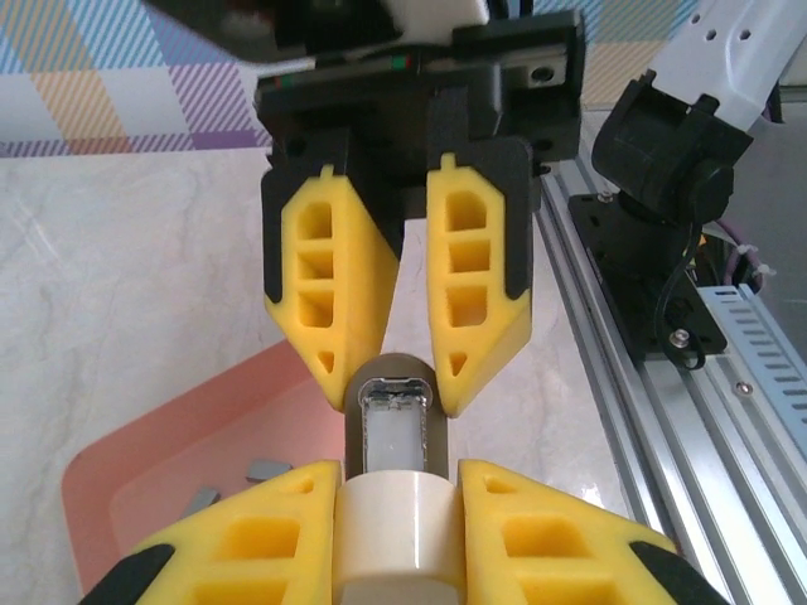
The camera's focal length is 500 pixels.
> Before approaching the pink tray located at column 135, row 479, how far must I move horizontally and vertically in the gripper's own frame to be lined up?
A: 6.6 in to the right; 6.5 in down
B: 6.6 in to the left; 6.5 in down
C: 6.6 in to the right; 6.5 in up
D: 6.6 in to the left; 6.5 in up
B
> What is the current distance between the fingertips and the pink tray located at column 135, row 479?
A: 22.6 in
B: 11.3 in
B
